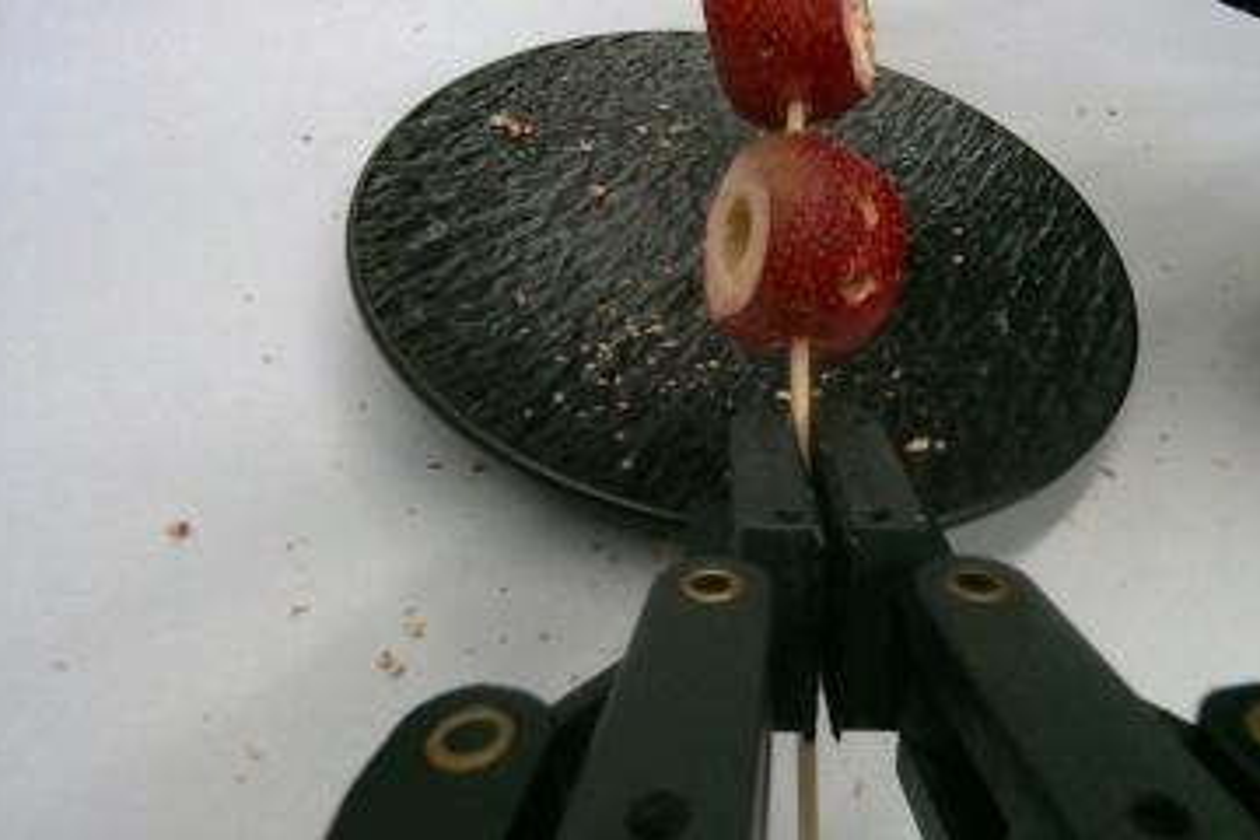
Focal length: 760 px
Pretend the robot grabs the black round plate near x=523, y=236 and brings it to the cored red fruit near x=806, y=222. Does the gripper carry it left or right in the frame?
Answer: right
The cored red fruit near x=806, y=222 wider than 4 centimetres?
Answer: nope
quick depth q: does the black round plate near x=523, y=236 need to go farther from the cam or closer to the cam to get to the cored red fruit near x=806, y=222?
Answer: closer
